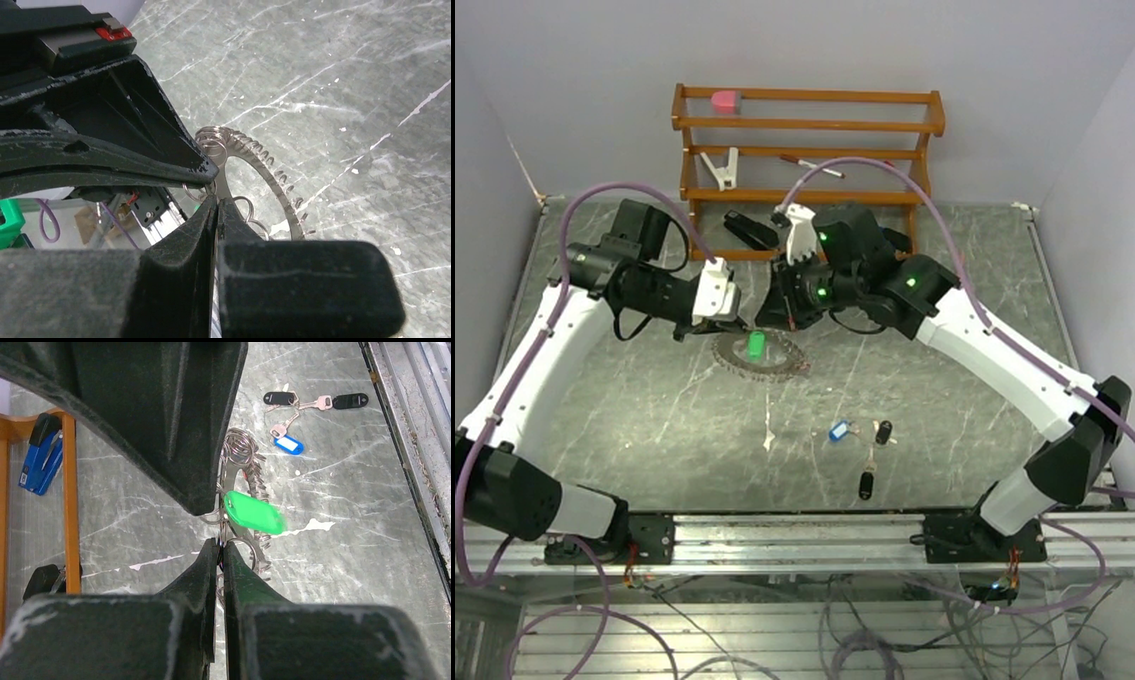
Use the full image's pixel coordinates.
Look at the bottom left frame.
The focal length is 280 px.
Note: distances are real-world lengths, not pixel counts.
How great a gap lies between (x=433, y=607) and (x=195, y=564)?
0.359m

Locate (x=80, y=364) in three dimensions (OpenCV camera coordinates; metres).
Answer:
(-0.042, -0.043, 0.079)

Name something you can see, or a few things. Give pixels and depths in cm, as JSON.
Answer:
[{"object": "blue key", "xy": [289, 445], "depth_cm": 41.1}, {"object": "green key", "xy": [253, 513], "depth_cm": 14.6}, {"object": "counter", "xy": [338, 553], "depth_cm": 37.1}]

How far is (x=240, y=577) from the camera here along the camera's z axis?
0.095 metres

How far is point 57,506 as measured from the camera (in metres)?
0.526

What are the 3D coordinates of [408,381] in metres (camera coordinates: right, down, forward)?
(0.259, -0.186, 0.385)

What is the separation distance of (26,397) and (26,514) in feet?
0.894

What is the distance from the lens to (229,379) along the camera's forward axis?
0.102m

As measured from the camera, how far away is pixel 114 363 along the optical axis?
85 mm

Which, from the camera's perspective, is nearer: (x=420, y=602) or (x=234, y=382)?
(x=234, y=382)

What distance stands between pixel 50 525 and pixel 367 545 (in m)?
0.547

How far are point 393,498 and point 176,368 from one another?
366 mm

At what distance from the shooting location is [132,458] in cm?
9.9

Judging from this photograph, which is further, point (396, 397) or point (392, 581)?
point (396, 397)

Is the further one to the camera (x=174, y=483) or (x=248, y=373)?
(x=248, y=373)

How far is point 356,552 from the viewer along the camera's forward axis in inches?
14.39

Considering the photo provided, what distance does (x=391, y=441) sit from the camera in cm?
37.8

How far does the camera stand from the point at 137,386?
92mm
